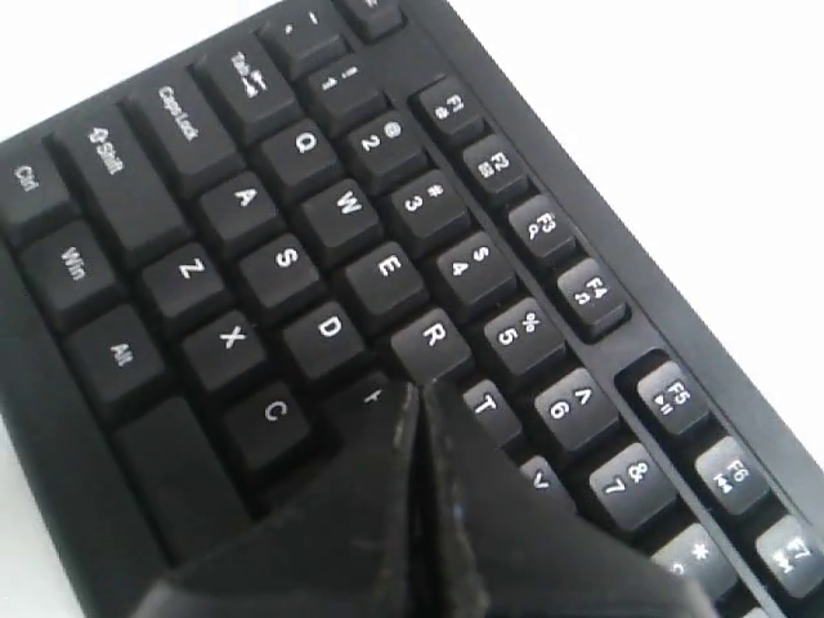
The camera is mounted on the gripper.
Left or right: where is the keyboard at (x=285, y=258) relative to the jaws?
Left.
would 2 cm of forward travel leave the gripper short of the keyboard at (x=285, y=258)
Yes.
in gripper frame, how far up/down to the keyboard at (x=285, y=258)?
Up 2.8 cm.
